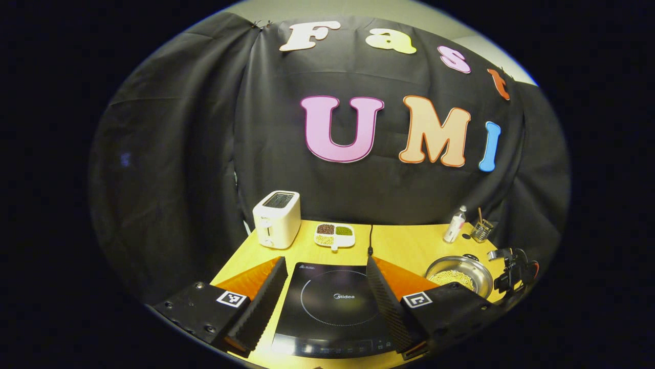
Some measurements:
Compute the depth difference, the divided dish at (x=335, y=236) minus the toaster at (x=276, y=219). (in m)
0.132 m.
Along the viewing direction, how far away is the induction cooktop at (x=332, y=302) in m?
0.282 m.
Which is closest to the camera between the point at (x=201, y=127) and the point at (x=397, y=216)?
The point at (x=201, y=127).
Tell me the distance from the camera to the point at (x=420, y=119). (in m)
0.513 m.
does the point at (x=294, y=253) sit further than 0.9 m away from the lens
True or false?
False.
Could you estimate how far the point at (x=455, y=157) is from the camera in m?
0.538 m.
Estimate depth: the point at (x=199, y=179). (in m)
0.544 m.
